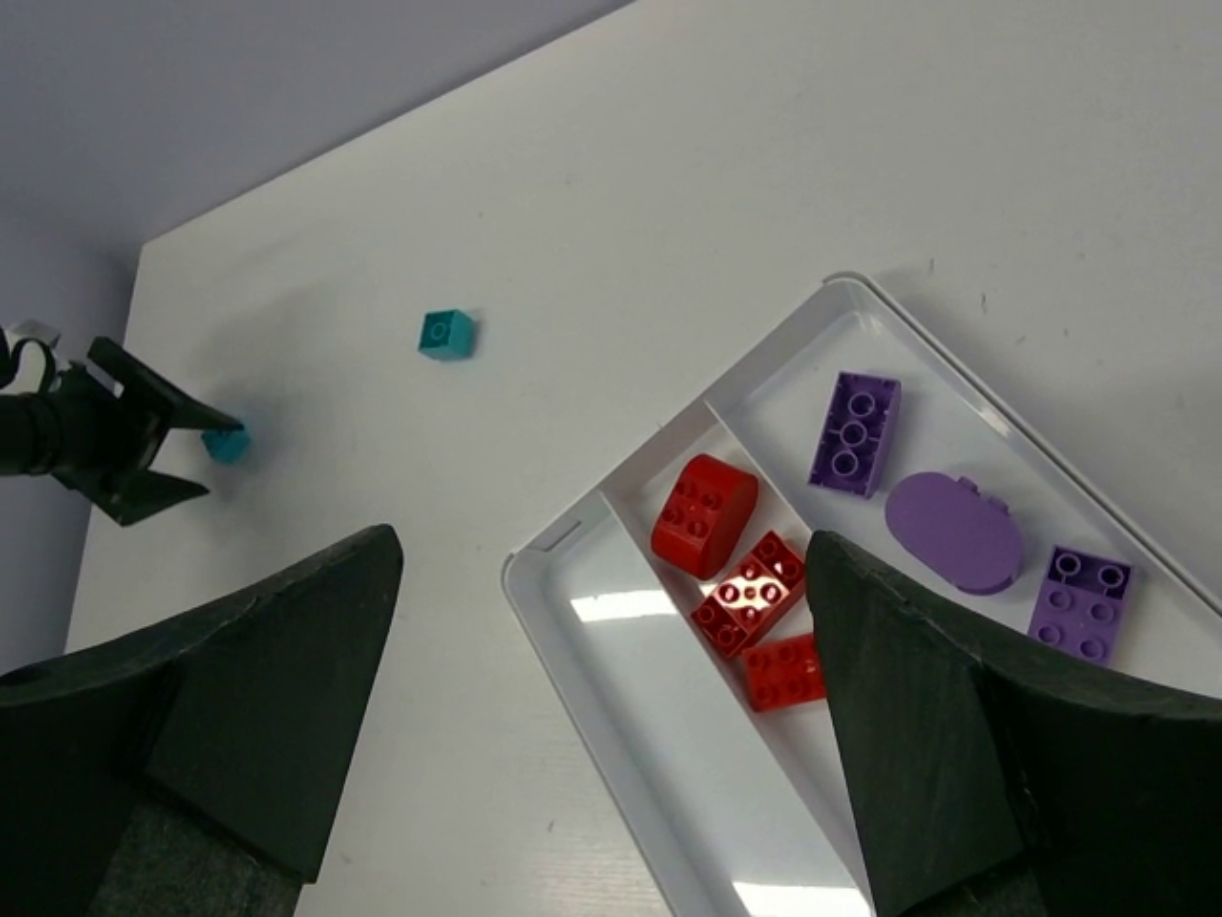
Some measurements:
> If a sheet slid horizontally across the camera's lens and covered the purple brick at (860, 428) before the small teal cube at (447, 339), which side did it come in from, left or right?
Right.
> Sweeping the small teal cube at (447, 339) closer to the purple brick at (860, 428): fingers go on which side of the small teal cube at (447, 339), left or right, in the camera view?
Left.
